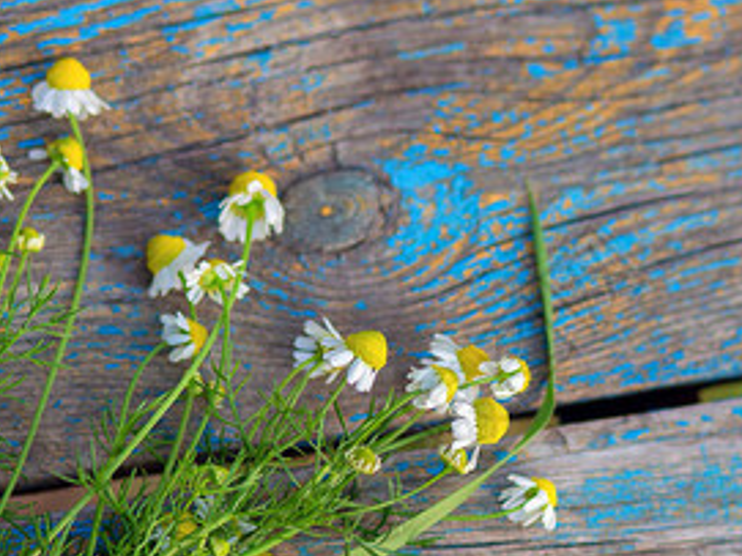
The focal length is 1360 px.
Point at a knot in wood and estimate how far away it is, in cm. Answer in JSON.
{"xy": [335, 209], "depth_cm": 40.5}
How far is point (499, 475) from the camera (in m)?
0.409
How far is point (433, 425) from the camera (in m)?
0.408
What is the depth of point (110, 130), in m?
0.399
